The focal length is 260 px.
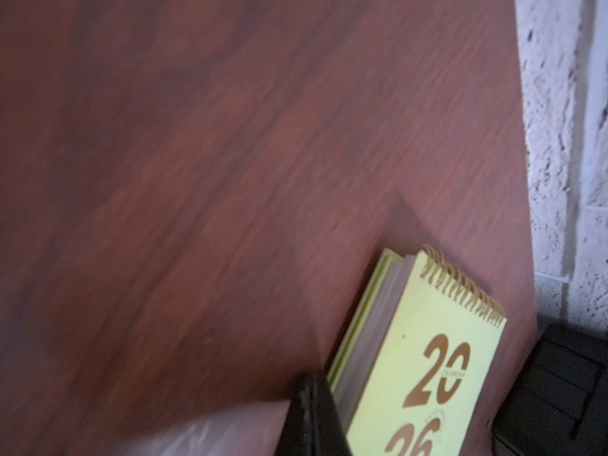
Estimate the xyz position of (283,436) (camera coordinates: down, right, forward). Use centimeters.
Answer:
(4.9, -0.5, 6.4)

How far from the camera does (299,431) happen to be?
6.4 cm

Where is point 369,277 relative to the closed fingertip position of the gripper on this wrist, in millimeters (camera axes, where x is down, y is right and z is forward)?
(-32, 22, 6)

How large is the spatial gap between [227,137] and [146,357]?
0.05m

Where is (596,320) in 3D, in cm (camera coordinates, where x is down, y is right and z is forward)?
(11.0, 37.3, 30.6)

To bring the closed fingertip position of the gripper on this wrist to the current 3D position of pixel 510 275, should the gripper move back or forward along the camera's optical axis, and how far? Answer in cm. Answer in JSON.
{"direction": "forward", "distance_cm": 10.5}

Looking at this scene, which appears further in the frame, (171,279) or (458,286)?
(458,286)

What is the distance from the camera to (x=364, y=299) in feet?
0.33

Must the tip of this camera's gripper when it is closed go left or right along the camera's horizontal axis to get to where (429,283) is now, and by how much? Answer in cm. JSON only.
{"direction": "right", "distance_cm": 4.7}

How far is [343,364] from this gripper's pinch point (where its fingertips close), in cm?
1.1

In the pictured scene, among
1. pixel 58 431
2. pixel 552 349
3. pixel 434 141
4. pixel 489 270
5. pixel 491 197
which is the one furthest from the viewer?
pixel 552 349

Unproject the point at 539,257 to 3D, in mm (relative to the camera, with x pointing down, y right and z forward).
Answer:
(32, 273, 283)

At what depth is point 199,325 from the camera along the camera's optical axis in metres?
0.07

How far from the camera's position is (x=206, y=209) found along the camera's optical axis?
0.06 meters

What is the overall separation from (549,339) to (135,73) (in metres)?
0.51

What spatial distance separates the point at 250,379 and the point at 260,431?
24mm

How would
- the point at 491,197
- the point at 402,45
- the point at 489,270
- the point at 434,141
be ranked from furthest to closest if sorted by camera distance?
the point at 489,270, the point at 491,197, the point at 434,141, the point at 402,45

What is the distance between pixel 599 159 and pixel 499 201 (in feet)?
0.36

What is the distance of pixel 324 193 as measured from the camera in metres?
0.08

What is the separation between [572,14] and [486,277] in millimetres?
151

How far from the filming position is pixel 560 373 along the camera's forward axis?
0.31 m

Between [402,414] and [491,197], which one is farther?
[491,197]

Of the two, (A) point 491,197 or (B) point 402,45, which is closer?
(B) point 402,45

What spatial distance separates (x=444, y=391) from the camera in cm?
13.3

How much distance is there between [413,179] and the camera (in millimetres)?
102

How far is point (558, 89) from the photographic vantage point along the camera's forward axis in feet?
0.54

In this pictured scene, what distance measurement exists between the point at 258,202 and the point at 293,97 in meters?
0.03
